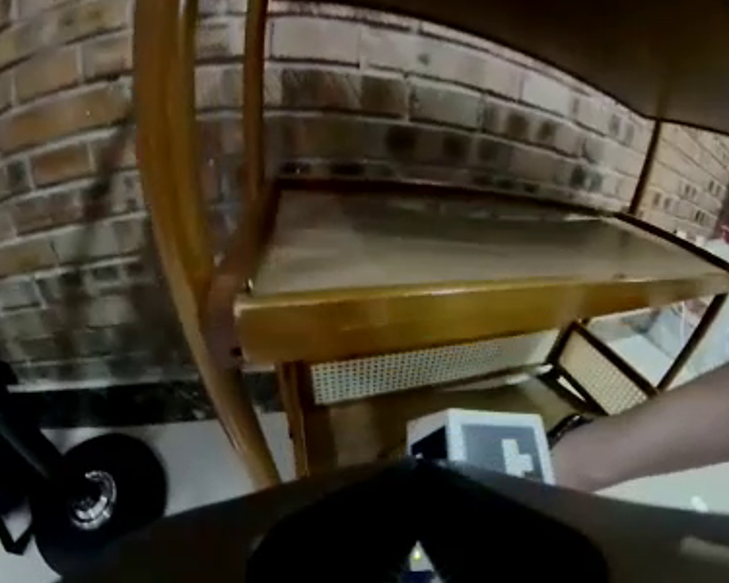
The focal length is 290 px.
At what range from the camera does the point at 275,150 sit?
36.4 cm

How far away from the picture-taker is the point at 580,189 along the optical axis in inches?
19.57

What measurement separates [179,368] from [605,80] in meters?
0.791

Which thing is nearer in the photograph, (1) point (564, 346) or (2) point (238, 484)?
(2) point (238, 484)

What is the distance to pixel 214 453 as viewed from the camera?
0.485m

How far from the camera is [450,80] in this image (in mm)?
361

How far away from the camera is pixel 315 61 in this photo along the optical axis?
1.049 ft

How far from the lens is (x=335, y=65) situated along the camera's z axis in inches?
12.85

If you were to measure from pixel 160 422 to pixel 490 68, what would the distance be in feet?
2.779

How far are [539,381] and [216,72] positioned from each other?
82.2 centimetres

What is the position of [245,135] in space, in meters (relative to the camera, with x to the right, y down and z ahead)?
(-0.116, -0.151, 0.267)

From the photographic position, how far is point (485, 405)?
0.551m

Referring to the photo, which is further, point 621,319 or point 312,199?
point 621,319

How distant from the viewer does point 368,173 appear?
0.407 meters

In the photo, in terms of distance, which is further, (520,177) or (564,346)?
(564,346)

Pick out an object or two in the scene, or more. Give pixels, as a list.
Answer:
- brick wall (70, 117)

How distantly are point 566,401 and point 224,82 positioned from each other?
2.778 ft

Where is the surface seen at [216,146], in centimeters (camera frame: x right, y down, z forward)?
(-18.6, -18.1, 34.2)
